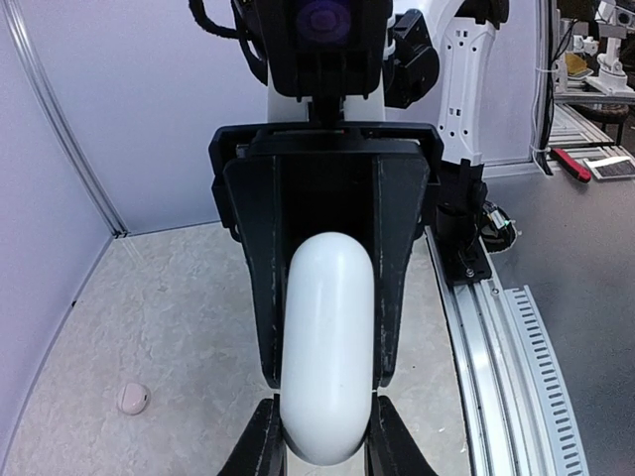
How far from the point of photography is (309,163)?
0.129m

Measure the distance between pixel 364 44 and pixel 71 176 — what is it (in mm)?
849

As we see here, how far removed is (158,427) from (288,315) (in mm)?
429

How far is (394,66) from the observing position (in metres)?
0.215

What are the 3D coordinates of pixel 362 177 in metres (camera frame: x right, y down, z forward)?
(0.017, -0.024, 0.132)

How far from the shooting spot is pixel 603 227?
1.539 feet

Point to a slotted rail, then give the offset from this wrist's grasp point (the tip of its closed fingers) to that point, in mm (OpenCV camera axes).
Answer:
(517, 377), offset (231, 112, 248)

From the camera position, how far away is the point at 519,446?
11.12 inches

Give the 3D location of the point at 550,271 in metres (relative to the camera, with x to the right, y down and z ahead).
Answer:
(0.344, 0.048, 0.441)

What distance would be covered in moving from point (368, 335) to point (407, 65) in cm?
19.9

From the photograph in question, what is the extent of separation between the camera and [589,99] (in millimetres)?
841

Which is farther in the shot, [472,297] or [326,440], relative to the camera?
[472,297]

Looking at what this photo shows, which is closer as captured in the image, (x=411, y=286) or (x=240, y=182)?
(x=240, y=182)

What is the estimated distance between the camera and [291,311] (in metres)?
0.088

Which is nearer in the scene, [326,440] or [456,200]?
[326,440]

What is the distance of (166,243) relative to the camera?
70.0cm

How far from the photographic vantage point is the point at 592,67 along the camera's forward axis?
0.864 meters

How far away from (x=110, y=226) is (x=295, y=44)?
899 millimetres

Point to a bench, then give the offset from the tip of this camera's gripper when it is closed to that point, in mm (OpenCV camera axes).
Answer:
[594, 217], offset (492, -88, 396)
